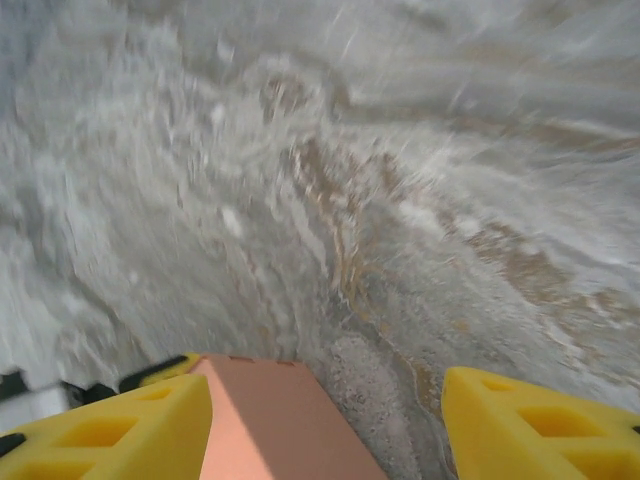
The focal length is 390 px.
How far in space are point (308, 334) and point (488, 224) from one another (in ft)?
0.471

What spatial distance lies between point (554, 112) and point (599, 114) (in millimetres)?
25

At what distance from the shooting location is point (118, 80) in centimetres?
44.4

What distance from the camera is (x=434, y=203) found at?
267 millimetres

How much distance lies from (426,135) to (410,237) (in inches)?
3.01

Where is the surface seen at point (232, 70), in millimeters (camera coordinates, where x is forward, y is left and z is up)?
(376, 86, 164)

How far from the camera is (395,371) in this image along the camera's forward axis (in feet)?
0.825

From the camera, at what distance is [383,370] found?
0.835 feet

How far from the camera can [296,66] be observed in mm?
345

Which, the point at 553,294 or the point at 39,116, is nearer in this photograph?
the point at 553,294

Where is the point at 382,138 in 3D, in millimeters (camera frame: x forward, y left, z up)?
(295, -46, 77)

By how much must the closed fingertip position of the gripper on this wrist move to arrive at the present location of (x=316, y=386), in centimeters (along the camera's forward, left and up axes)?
(16.5, 0.4, -6.1)

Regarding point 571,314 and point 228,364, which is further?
point 571,314

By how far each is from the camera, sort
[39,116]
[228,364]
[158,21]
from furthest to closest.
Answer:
[39,116] → [158,21] → [228,364]

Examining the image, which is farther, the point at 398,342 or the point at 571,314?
the point at 398,342

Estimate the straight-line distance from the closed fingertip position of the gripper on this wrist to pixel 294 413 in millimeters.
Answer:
128

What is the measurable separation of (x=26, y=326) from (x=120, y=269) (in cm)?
13.7

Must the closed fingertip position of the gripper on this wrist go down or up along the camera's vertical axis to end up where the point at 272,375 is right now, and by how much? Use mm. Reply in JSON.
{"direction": "down", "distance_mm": 42}

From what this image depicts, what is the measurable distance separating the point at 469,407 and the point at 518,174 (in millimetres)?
212

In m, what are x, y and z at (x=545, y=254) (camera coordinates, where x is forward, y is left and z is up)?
(0.234, -0.135, -0.008)

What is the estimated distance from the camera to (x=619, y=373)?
206 mm

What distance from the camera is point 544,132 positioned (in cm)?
25.0

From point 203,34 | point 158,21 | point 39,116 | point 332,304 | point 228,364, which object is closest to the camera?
point 228,364

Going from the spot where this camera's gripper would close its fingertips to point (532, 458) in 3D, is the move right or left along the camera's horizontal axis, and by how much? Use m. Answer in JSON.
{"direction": "right", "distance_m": 0.030}

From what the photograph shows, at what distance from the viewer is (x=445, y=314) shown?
24.8 centimetres

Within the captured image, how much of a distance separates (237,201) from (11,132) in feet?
1.296

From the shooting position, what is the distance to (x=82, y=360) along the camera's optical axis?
1.187 feet
